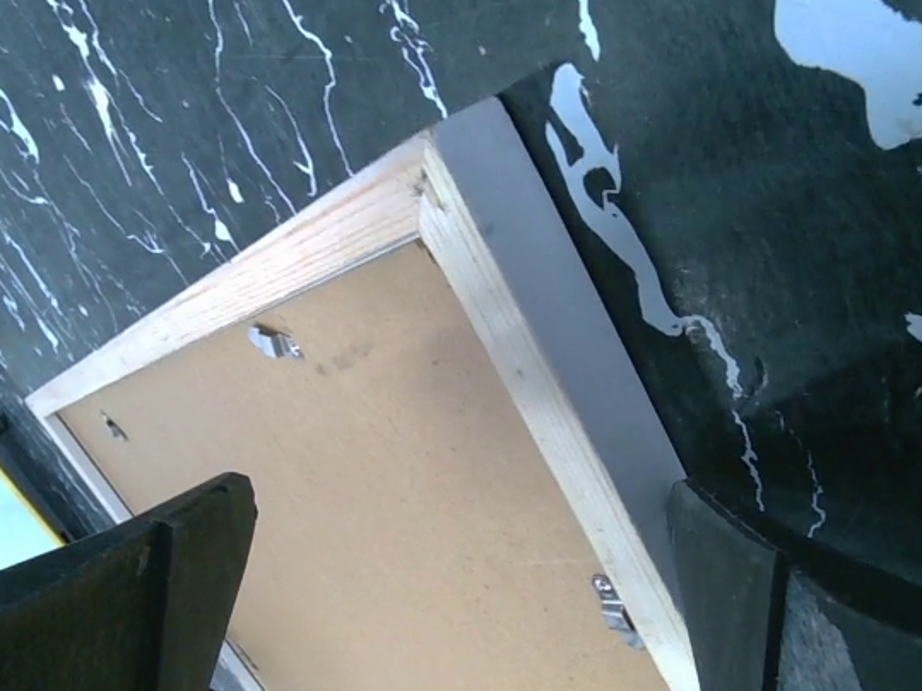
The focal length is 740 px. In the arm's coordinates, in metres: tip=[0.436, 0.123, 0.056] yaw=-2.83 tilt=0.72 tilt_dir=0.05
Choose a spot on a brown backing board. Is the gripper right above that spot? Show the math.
Brown backing board: at (455, 685)
Spot straight below the gripper: (561, 400)
Error right in the image ≈ -0.033 m
Error up in the image ≈ -0.158 m
Image right, in the arm's axes = (cos(yaw), sin(yaw)) = (cos(-2.83), sin(-2.83)) = (-0.952, -0.307)
Image up, in the arm's axes = (-sin(yaw), cos(yaw)) = (0.307, -0.952)
Move = error right * image right + error up * image up = -0.033 * (-0.952, -0.307) + (-0.158) * (0.307, -0.952) = (-0.017, 0.161) m
Target = tip + move = (0.436, 0.123) + (-0.017, 0.161) = (0.419, 0.284) m
Length of the move = sqrt((-0.017)^2 + 0.161^2) = 0.162 m
Lined up (within 0.02 m)? 0.162 >= 0.02, so no
